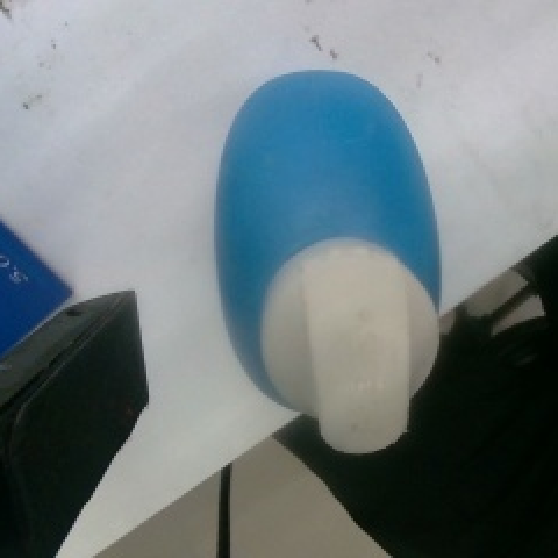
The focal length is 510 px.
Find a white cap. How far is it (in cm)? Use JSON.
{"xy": [349, 317], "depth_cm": 8.7}
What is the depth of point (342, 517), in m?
1.298
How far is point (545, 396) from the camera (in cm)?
52.4
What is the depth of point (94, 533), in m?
0.337
